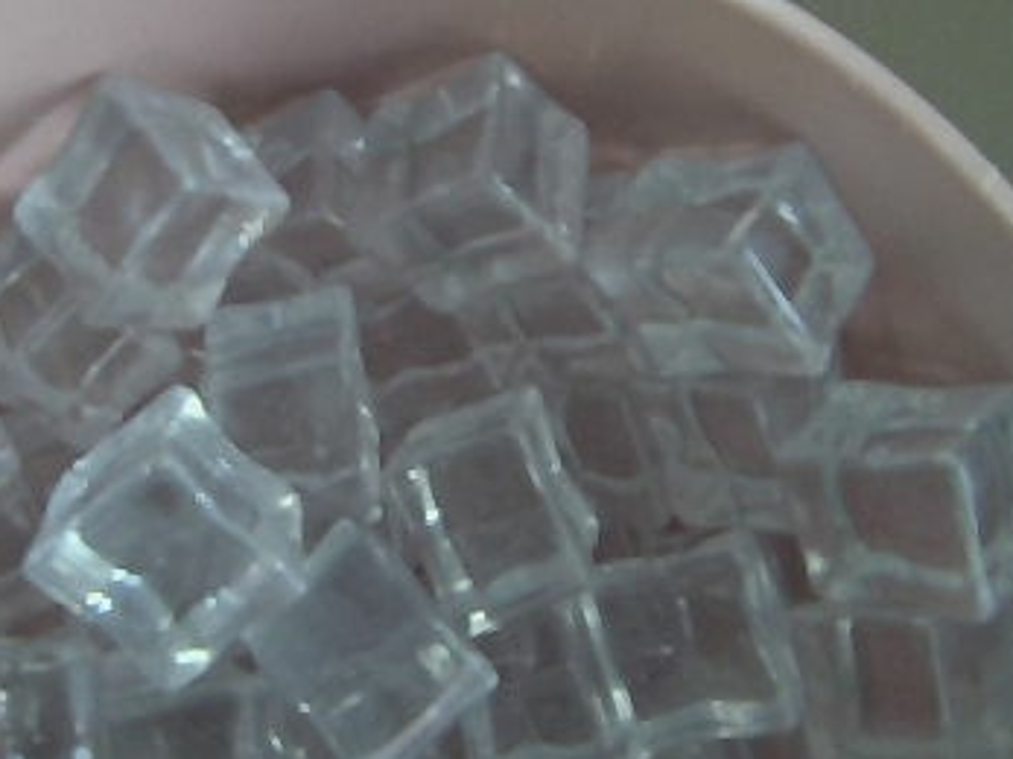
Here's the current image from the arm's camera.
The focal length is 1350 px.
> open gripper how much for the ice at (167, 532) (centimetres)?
I'd say 2.9 centimeters.
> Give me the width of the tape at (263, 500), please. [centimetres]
I can't tell, because I don't see any tape.
